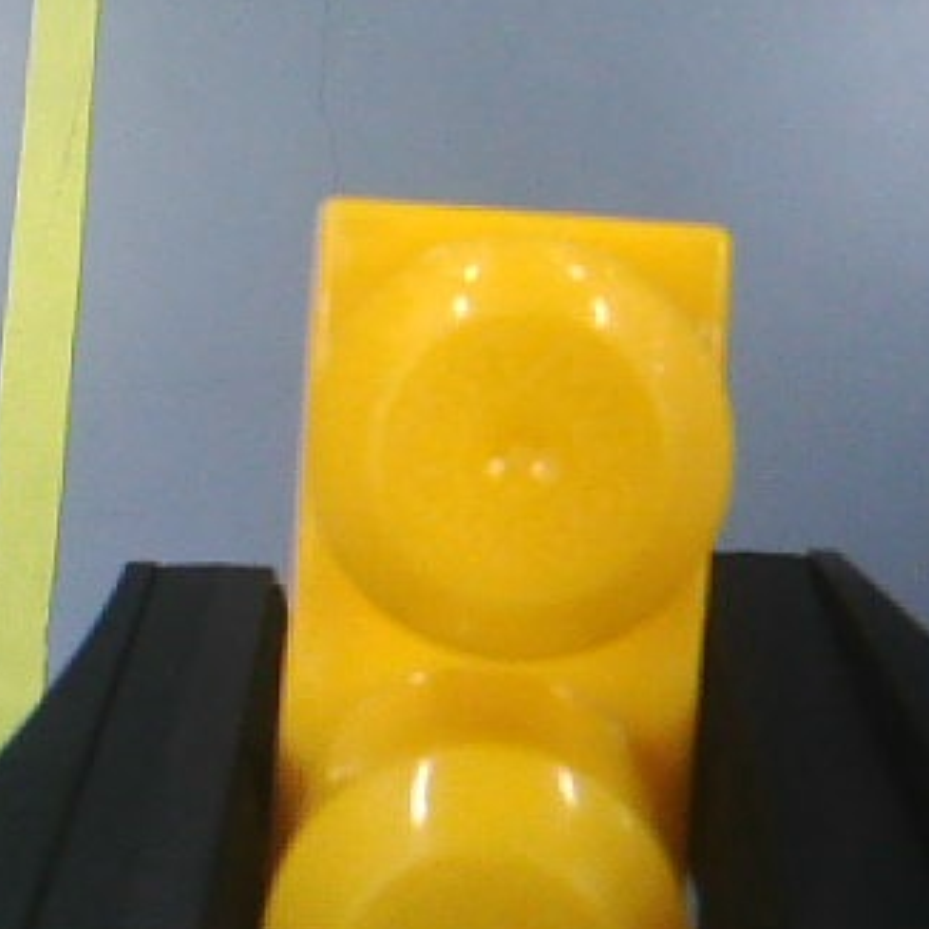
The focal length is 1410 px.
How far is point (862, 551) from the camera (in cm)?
111.0
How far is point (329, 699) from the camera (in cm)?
10.9
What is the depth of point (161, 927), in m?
0.08
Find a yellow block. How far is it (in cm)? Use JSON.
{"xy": [517, 403], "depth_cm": 10.1}
